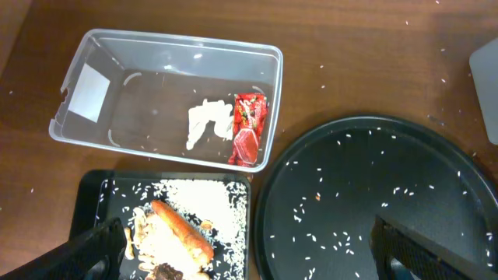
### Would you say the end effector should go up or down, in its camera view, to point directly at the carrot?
Down, in its own frame.

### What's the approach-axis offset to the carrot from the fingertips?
Estimated 208 millimeters.

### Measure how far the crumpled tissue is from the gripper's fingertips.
Estimated at 365 millimeters.

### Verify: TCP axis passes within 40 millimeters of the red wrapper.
No

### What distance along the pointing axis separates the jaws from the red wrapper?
About 310 millimeters.

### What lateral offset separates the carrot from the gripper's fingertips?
From here, 100 millimeters left.

